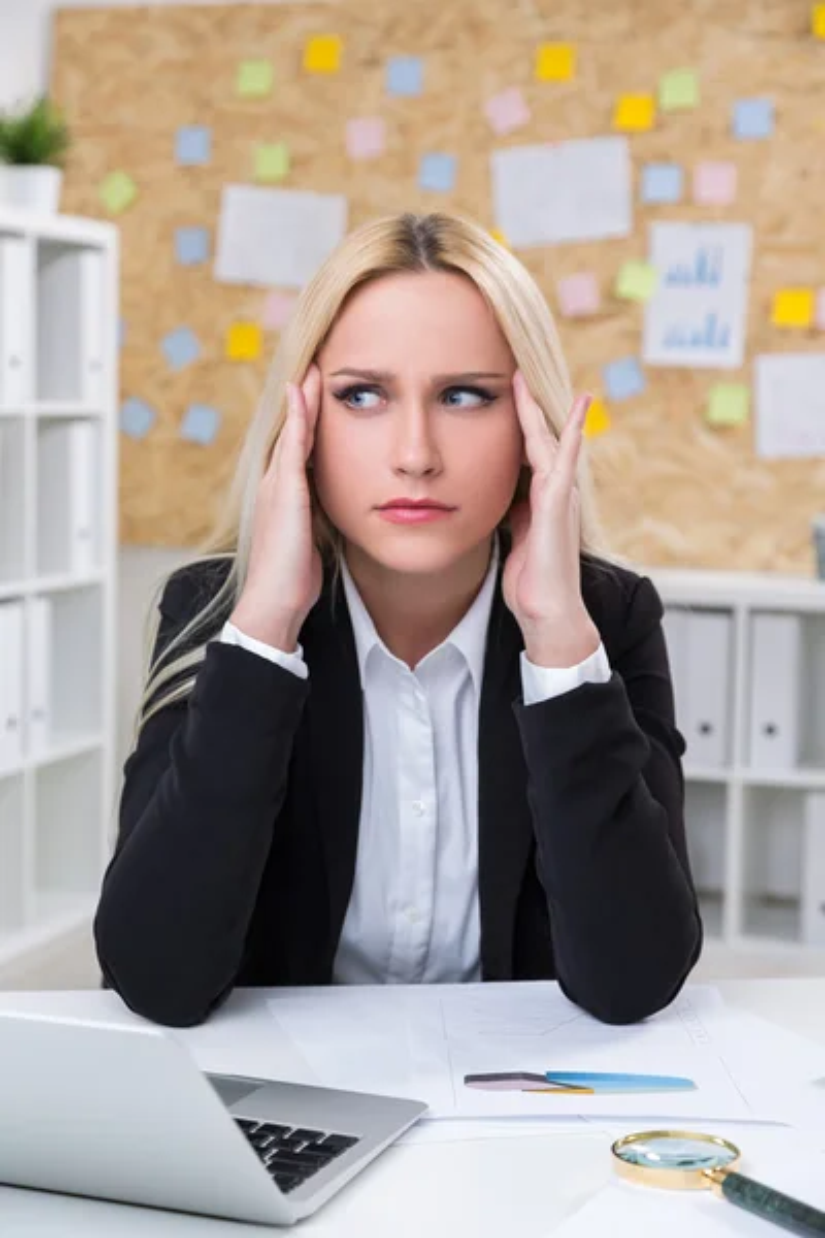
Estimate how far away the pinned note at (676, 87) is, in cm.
375.2
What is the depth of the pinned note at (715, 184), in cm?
375.2
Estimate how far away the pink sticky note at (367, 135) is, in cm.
395.3
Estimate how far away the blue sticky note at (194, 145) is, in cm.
407.8
